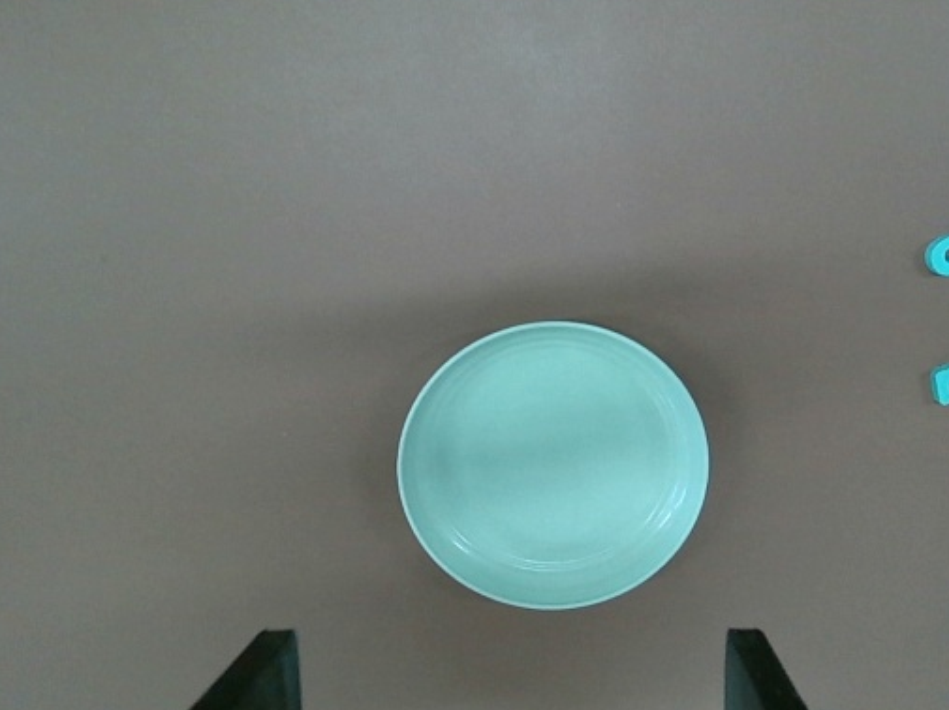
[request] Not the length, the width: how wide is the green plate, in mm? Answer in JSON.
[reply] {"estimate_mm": 196}
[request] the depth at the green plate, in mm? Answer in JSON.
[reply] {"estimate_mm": 481}
